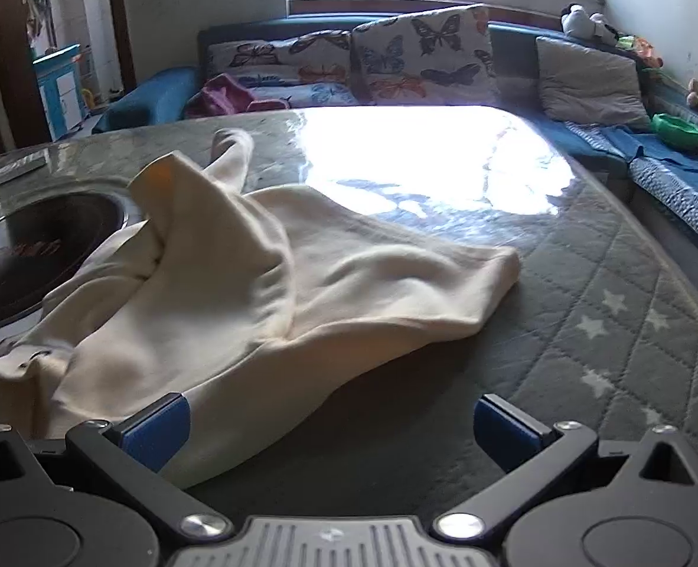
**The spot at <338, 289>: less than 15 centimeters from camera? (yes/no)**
no

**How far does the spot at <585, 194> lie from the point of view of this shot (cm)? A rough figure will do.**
41 centimeters

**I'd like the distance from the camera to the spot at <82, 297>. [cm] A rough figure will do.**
23 centimeters

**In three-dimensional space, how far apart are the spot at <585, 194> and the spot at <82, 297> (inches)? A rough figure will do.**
18 inches

